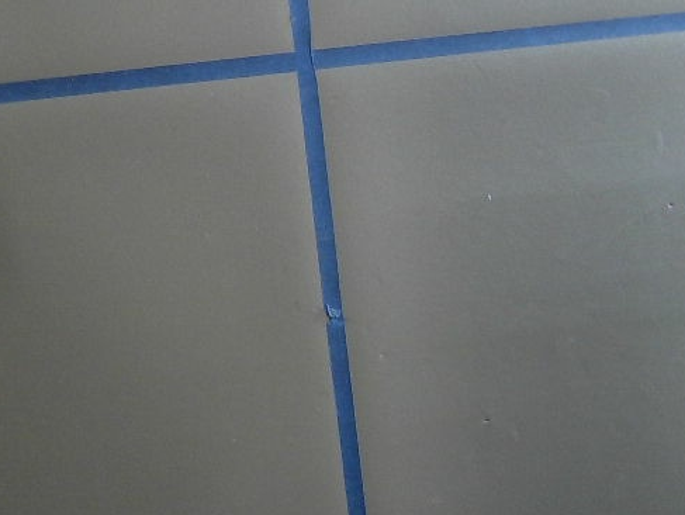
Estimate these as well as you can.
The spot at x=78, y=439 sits 346 mm from the camera.
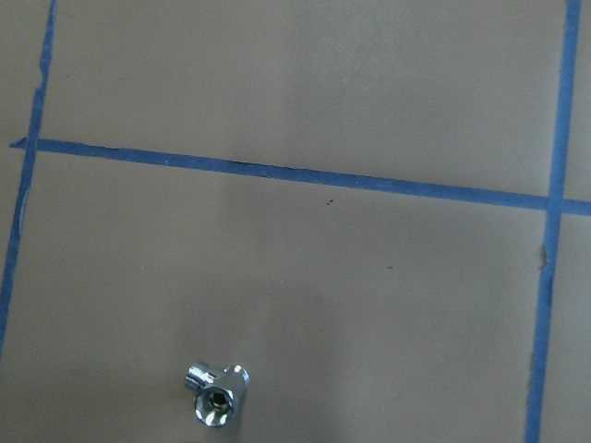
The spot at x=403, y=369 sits 310 mm from the camera.
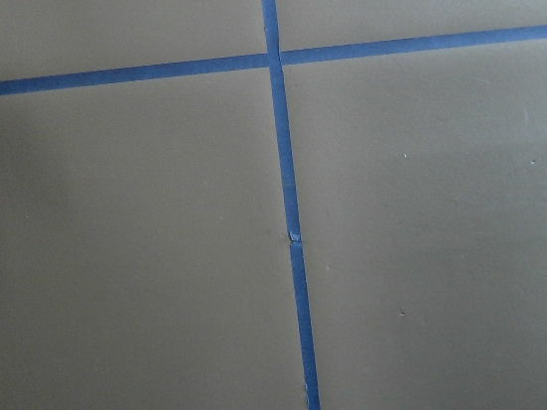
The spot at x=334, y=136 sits 348 mm from the camera.
